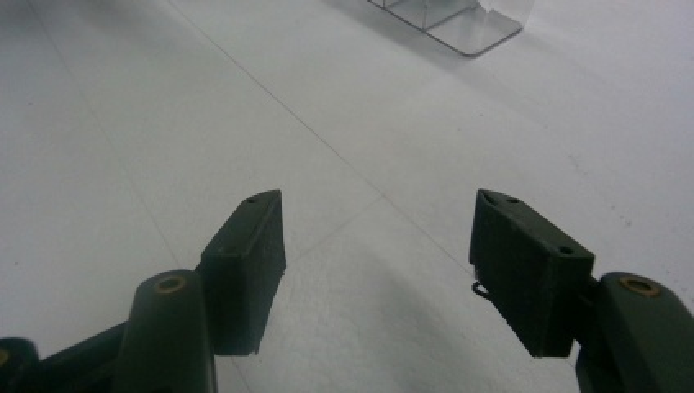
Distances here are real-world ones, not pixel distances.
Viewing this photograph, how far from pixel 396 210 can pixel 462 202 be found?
0.102 feet

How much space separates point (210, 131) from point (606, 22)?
0.276 meters

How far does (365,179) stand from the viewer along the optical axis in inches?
7.01

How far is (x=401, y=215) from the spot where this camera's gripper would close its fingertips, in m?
0.055

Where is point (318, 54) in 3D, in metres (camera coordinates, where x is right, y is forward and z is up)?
(-0.019, 0.241, 0.096)

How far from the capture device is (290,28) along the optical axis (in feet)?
0.857

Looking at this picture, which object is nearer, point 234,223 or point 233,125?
point 234,223

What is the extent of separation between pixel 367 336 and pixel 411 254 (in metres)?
0.039

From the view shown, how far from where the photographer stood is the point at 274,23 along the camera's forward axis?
0.874 feet

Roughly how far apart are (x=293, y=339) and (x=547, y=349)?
0.300ft

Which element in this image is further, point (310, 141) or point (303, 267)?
point (310, 141)

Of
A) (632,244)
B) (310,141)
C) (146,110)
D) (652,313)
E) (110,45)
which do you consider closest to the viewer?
(652,313)

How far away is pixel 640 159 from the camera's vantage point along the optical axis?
0.177m

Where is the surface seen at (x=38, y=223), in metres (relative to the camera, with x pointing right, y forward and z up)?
(-0.151, 0.173, -0.014)

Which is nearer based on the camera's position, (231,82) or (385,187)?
(385,187)

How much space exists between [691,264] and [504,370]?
0.305ft

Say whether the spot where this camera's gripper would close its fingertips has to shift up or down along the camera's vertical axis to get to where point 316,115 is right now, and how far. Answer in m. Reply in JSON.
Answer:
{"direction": "up", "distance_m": 0.053}

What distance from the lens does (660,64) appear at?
0.218 m

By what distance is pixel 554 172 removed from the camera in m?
0.174

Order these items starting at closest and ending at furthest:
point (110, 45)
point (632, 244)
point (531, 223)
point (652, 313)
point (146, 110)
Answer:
1. point (652, 313)
2. point (531, 223)
3. point (632, 244)
4. point (146, 110)
5. point (110, 45)

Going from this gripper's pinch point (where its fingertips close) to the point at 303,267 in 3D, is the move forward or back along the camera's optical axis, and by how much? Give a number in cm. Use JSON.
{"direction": "forward", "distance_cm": 4.0}

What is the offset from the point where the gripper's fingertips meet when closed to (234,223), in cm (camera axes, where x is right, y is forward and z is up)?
(-3.4, -3.1, 0.0)

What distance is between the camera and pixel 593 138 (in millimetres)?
186

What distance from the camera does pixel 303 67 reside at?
0.233m

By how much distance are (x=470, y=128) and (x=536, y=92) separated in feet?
0.170

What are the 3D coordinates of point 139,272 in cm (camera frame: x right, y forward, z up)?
(-9.0, 15.5, -3.4)

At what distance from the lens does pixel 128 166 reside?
191 mm
